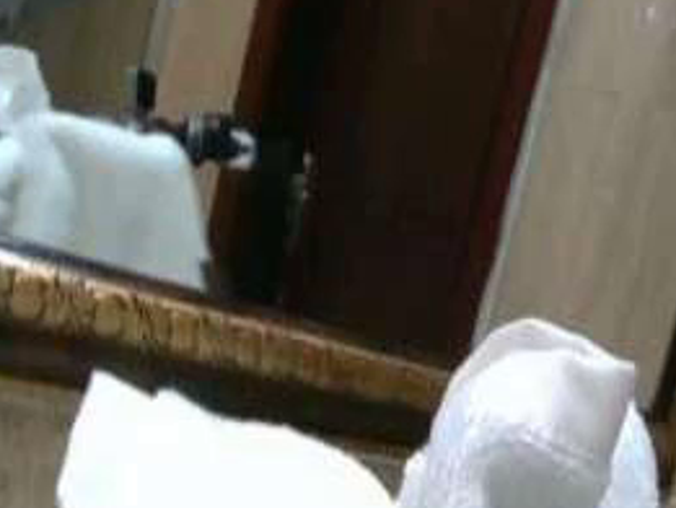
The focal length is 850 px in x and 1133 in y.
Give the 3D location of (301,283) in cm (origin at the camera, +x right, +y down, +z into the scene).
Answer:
(-5.3, 3.6, 140.6)

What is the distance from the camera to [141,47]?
1895 mm

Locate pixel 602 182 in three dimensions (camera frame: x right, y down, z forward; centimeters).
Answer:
(29.2, -6.0, 90.3)

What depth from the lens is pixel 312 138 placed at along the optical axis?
1.48 meters

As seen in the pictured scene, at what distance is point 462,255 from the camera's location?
1.11 m

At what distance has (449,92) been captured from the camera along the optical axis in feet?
3.94

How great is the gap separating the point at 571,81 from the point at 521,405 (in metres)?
0.84

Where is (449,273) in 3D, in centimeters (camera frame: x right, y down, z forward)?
(15.3, 1.9, 112.0)

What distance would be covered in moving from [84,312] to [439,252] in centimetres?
78.0

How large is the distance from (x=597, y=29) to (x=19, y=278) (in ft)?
2.41

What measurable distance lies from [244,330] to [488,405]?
28.3cm

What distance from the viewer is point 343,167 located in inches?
54.43

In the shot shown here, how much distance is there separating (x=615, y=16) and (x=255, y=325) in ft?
2.09

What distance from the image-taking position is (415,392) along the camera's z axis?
0.51m

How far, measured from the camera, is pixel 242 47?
1664mm

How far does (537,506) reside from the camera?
183 millimetres

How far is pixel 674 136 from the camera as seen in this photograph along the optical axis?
0.84m

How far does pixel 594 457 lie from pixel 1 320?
0.976 feet
